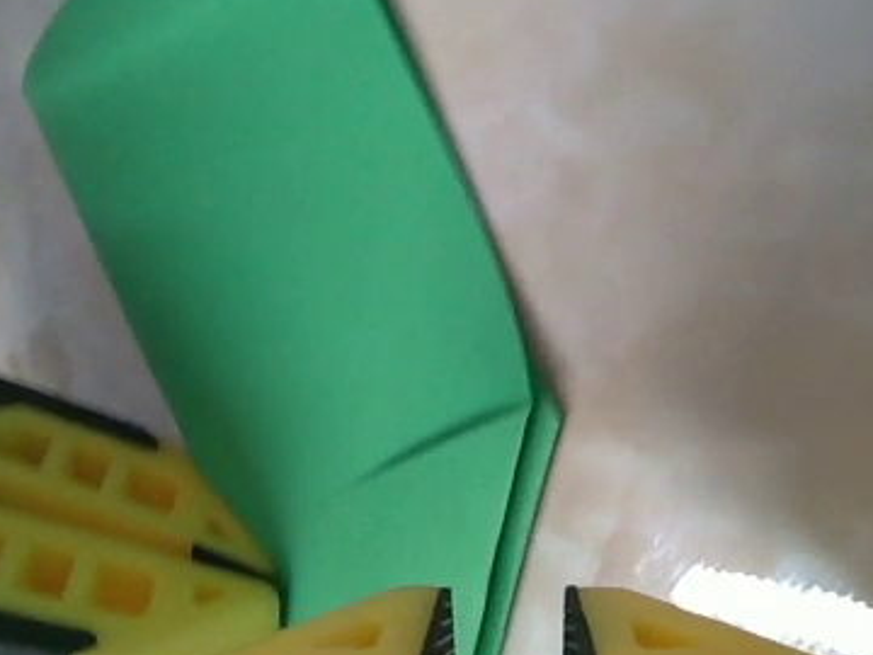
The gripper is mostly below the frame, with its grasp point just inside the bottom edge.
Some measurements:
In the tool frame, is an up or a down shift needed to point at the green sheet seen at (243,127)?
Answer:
up
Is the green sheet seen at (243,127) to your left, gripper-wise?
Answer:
Yes
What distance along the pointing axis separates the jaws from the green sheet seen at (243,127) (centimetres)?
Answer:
7.7
